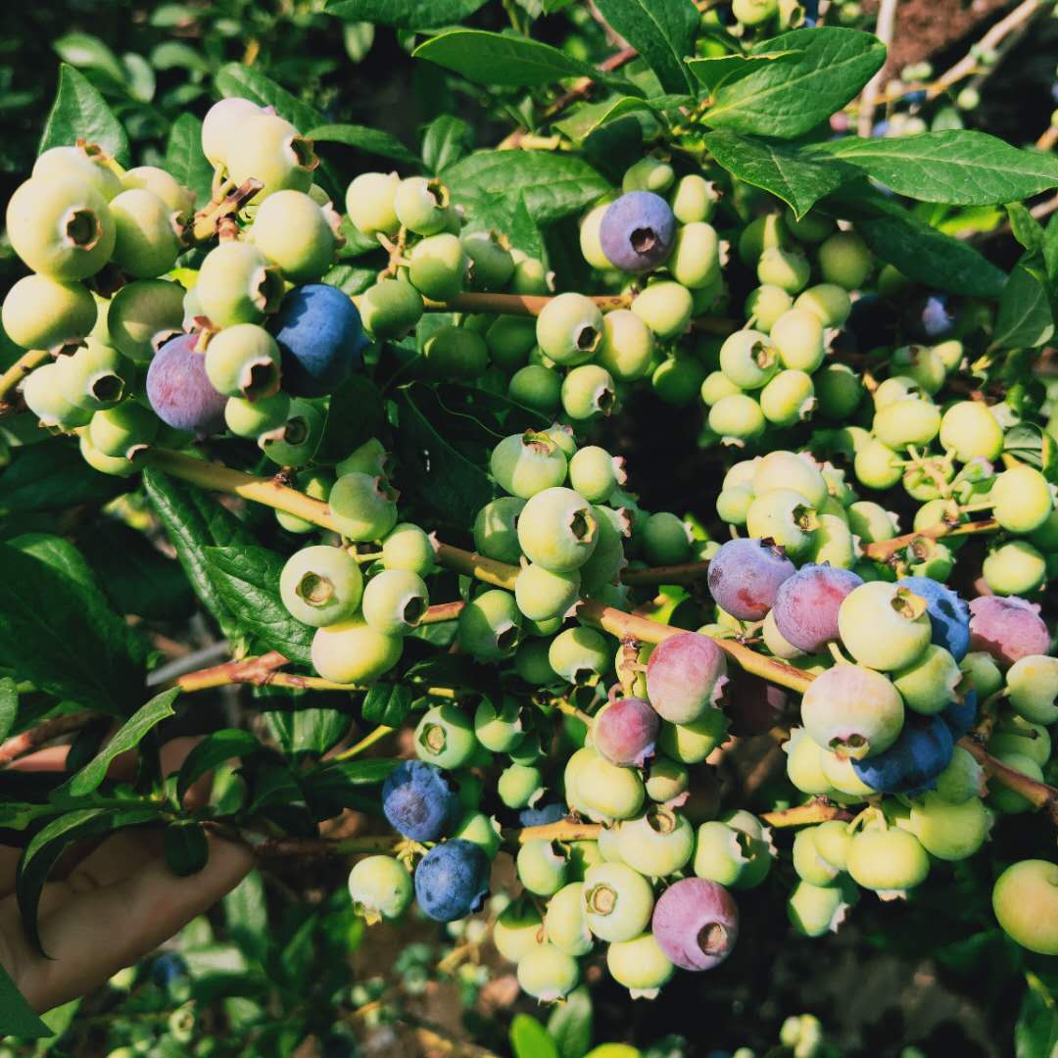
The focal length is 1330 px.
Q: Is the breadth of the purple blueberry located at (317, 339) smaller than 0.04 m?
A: Yes.
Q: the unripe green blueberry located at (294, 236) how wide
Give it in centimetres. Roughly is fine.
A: Approximately 1 cm.
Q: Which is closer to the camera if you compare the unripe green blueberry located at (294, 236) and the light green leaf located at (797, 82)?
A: The unripe green blueberry.
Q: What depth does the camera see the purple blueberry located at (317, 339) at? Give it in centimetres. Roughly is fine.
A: Approximately 17 cm.
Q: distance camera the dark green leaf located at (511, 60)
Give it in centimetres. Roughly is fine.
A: Approximately 23 cm.
